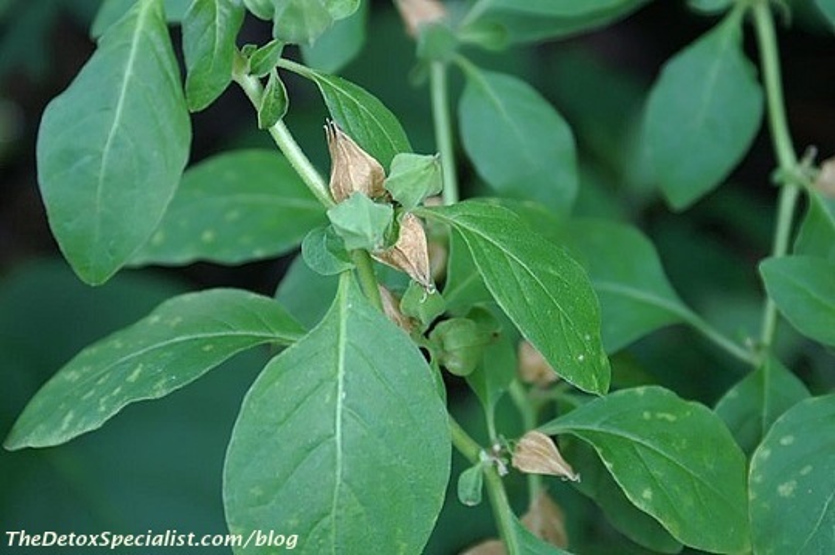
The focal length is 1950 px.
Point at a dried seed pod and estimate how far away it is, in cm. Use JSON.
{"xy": [351, 167], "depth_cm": 35.9}
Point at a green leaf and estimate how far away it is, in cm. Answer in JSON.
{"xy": [150, 360], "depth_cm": 37.9}
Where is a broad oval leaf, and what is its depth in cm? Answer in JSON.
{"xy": [702, 115], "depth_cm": 48.2}
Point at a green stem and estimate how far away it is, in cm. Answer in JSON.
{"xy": [444, 129], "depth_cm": 48.3}
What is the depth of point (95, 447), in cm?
57.6
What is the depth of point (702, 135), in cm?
48.2
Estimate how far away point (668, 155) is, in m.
0.48
